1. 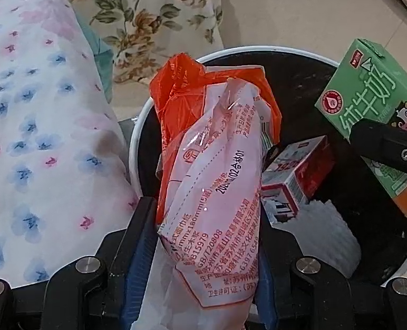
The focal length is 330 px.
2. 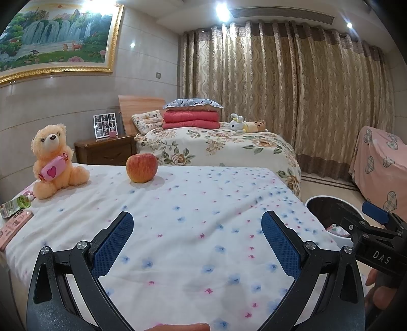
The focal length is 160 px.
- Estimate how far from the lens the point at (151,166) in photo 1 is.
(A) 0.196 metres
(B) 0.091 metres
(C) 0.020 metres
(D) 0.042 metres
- (A) 0.196 metres
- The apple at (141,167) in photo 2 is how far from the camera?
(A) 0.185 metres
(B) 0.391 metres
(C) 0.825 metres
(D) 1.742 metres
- (B) 0.391 metres
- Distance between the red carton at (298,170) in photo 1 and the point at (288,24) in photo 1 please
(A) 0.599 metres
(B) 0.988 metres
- (B) 0.988 metres
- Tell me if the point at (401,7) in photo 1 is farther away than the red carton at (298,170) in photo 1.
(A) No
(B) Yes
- (B) Yes
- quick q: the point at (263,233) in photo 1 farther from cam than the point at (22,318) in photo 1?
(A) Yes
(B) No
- (A) Yes
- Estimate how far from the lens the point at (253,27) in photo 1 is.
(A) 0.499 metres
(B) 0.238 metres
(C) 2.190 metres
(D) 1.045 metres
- (D) 1.045 metres
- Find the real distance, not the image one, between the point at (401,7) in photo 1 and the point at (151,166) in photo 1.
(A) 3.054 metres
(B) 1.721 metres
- (B) 1.721 metres
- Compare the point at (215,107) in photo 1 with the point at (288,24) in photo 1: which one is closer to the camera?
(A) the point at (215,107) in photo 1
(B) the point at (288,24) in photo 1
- (A) the point at (215,107) in photo 1
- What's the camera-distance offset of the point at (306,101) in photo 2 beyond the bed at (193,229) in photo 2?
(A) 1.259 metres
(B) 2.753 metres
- (A) 1.259 metres
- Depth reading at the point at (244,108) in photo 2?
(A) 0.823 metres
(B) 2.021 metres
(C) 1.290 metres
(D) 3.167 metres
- (B) 2.021 metres
